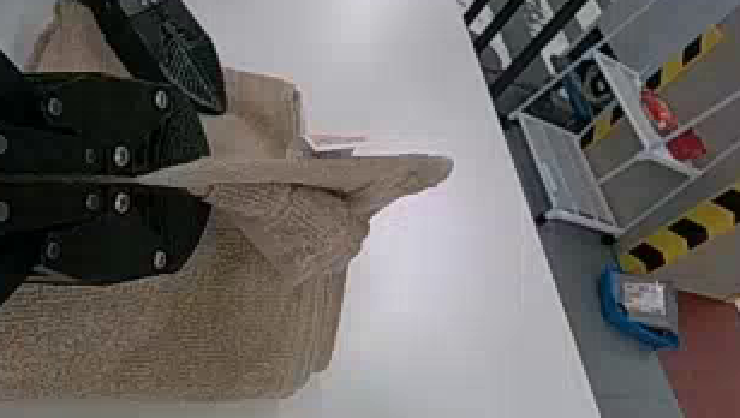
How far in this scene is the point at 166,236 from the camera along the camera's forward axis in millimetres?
193

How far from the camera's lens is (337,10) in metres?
0.541

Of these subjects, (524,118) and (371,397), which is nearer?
(371,397)

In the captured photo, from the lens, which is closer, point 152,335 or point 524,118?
point 152,335

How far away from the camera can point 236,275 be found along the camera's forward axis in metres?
0.284

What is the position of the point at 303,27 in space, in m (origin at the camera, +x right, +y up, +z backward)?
(-0.063, 0.175, -0.494)

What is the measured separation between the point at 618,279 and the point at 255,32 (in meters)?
1.844

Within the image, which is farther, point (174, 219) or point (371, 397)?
point (371, 397)

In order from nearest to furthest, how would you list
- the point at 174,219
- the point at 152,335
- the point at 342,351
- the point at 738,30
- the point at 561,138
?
the point at 174,219, the point at 152,335, the point at 342,351, the point at 738,30, the point at 561,138

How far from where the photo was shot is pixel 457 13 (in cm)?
67.6

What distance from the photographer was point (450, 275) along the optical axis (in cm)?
40.1

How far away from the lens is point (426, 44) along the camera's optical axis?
1.937ft

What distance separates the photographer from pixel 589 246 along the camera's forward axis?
213.1 cm

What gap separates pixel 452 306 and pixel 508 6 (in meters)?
2.242

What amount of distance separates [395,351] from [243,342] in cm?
10.3

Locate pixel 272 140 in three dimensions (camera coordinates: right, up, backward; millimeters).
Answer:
(-72, 51, -387)

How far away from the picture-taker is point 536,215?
206.3 centimetres

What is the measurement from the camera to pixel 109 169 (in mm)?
165

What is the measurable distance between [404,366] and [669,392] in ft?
6.464

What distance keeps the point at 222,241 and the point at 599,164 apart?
234.5cm

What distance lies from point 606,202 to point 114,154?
2.317m

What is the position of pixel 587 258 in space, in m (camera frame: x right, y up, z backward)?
(0.875, -0.197, -2.082)

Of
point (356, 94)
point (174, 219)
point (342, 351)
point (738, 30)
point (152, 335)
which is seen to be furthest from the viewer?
point (738, 30)
